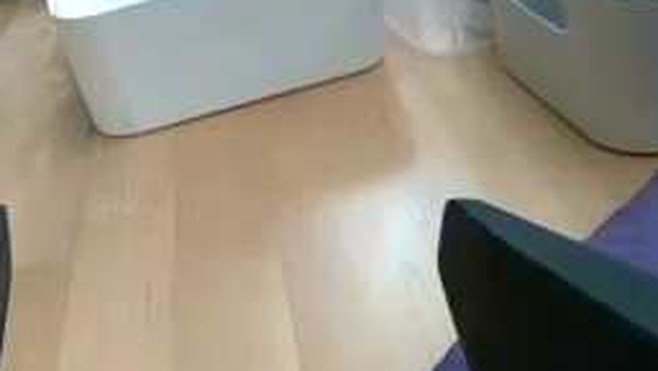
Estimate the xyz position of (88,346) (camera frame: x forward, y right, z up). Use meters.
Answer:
(0.337, -0.099, -0.067)

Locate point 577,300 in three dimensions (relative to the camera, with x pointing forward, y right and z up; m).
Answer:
(0.083, 0.022, -0.010)

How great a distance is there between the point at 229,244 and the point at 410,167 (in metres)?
0.099

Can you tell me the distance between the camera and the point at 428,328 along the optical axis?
1.089 ft

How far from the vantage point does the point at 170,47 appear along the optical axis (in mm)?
450

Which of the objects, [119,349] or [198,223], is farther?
[198,223]

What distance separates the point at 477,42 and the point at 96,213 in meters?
0.250

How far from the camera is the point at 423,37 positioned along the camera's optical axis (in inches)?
20.65

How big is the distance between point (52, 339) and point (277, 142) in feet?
0.555

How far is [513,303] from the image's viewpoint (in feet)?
0.308

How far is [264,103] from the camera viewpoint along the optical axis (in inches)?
19.39

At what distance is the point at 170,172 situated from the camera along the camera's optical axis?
44.2cm

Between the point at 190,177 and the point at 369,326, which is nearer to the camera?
the point at 369,326

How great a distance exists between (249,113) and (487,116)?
13.0cm

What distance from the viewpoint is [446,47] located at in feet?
1.702

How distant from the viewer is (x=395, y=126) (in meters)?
0.455

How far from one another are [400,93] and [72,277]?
215 millimetres

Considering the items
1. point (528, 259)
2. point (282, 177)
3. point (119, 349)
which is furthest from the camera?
point (282, 177)

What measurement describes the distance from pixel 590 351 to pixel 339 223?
1.010ft

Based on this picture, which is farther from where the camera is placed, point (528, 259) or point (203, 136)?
point (203, 136)

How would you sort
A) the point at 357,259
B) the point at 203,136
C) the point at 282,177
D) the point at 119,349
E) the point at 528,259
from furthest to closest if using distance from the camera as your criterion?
the point at 203,136, the point at 282,177, the point at 357,259, the point at 119,349, the point at 528,259

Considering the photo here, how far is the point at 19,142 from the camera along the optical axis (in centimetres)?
48.8

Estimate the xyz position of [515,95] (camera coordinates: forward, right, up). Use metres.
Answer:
(0.469, 0.095, 0.049)
